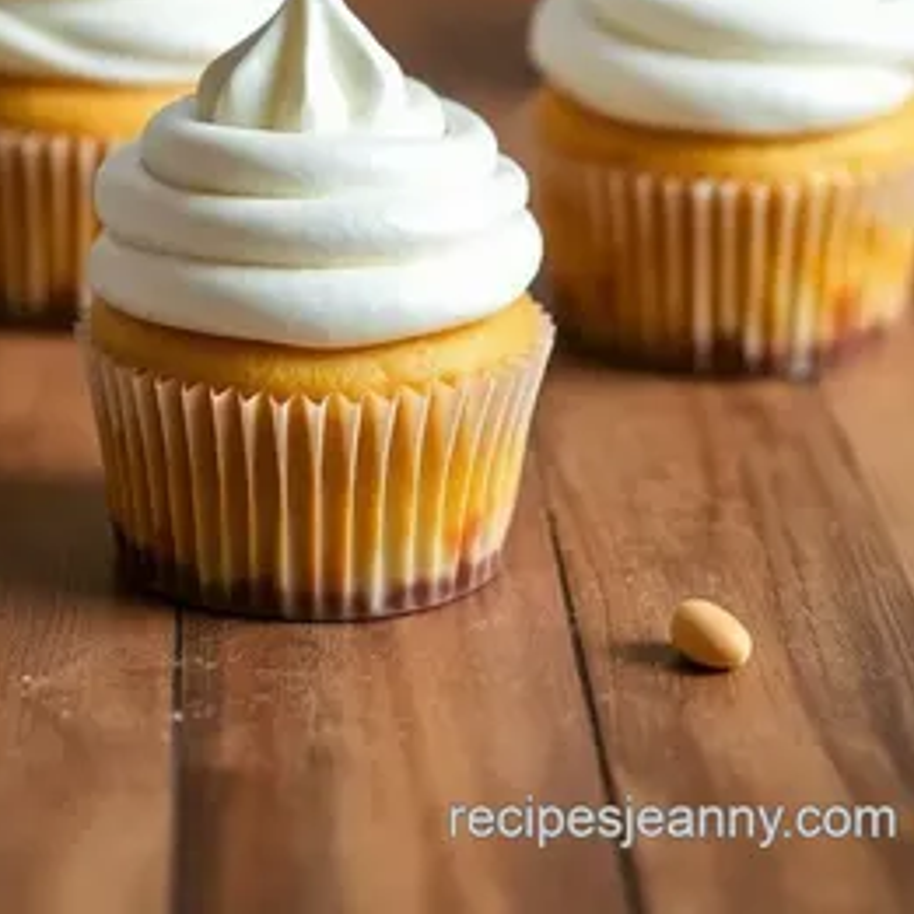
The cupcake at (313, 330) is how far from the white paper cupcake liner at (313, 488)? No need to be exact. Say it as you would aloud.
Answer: two centimetres
